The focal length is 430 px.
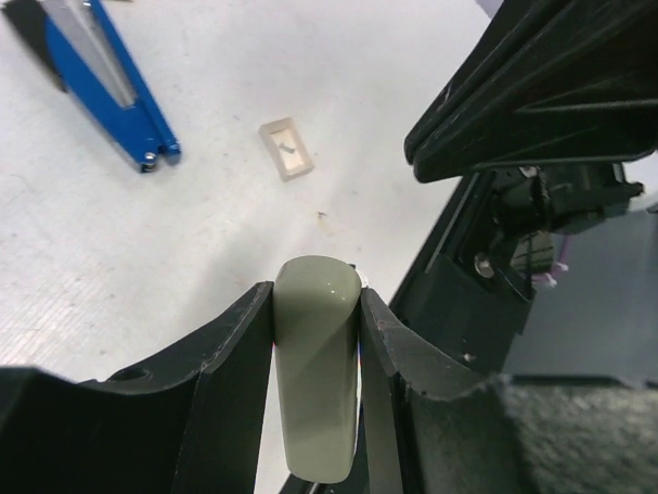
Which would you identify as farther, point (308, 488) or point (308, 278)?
point (308, 488)

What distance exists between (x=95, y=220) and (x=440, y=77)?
0.416 m

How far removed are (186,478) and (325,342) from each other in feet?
0.244

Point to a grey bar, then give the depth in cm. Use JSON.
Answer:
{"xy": [315, 384], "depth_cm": 14.9}

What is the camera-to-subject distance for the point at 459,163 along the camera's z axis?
0.475 ft

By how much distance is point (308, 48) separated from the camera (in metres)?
0.435

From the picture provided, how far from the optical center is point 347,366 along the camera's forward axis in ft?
0.471

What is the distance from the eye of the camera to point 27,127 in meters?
0.304

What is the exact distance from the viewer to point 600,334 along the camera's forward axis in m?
0.566

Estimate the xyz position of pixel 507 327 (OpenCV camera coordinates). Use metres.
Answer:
(0.204, 0.092, 0.484)

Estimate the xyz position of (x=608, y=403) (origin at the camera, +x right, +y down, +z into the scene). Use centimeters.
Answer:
(2.1, 1.2, 3.1)

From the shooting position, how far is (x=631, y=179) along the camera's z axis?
0.375m

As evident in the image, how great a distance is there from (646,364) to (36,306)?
0.737 metres

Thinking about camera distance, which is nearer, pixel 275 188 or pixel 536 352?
pixel 275 188

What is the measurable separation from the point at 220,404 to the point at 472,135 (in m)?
0.109

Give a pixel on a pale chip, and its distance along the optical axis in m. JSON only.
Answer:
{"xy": [285, 149], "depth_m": 0.386}

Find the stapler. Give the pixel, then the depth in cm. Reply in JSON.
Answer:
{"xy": [127, 103], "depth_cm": 31.6}

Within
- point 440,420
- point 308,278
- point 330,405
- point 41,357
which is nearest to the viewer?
point 440,420

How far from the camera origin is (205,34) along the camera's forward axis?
384 mm

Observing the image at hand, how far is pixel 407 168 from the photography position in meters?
0.464

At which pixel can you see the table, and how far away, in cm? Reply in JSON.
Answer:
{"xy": [203, 254], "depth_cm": 34.4}
